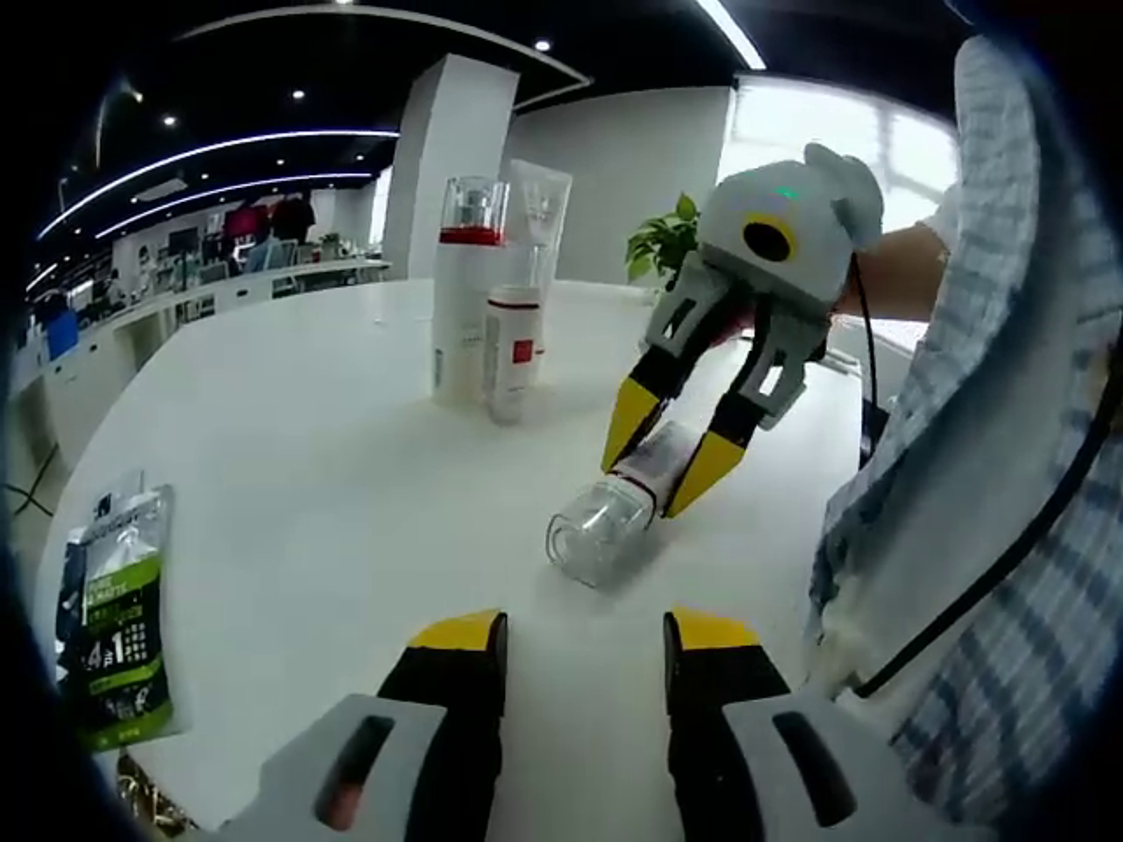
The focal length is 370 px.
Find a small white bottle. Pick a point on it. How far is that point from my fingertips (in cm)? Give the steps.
Where the fingertips would meet: at (570, 586), depth ≈ 12.4 cm
Small white bottle: at (513, 320), depth ≈ 21.3 cm
Forward = object depth - fingertip depth = 21.3 - 12.4 = 8.9 cm
Right of the fingertips ≈ -3.6 cm
Down from the fingertips ≈ -12.5 cm
Straight-line distance = √(forward² + right² + down²) = √(8.9² + (-3.6)² + (-12.5)²) = 15.8 cm
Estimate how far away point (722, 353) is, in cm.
56.4
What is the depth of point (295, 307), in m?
0.55
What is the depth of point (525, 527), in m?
0.16
